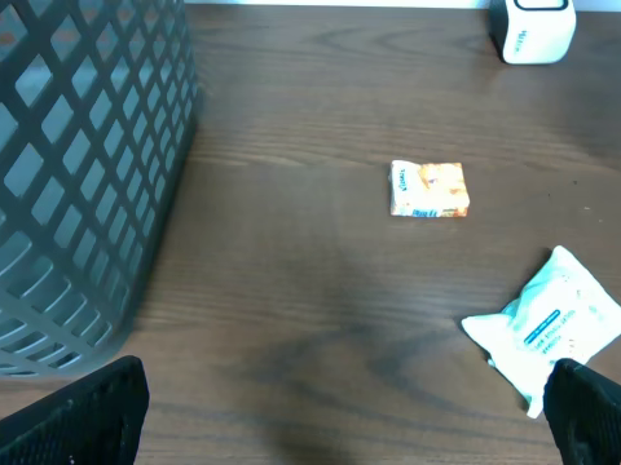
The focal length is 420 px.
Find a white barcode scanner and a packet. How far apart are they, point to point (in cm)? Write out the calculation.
White barcode scanner: pixel (531, 23), depth ≈ 51.7 cm
Packet: pixel (563, 320), depth ≈ 32.8 cm
Difference across the image ≈ 33.5 cm
Depth difference = 51.7 − 32.8 = 18.9 cm
Straight-line distance = √(difference across the image² + depth difference²) = √(33.5² + 18.9²) = 38.5 cm
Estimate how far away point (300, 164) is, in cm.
45.1
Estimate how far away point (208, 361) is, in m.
0.330
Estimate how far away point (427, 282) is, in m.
0.374
